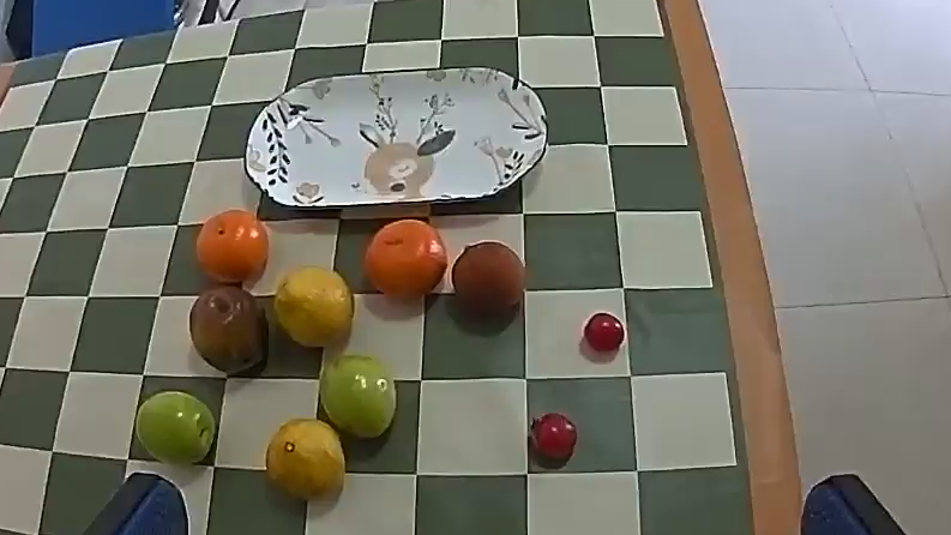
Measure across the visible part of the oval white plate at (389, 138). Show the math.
Physical size ~ 27.5 cm
Edge pixels: (247, 147), (544, 129)
Size in the image = sqrt((544 - 247)**2 + (147 - 129)**2) = 298 px
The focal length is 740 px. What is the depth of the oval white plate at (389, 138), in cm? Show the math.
Depth = focal length * physical size / size in the image = 740 * 27.5 / 298 = 68.3 cm
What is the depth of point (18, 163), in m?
0.705
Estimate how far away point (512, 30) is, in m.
0.754
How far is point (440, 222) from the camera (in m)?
0.634
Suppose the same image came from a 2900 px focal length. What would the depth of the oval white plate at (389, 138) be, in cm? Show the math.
Depth = focal length * physical size / size in the image = 2900 * 27.5 / 298 = 267.6 cm
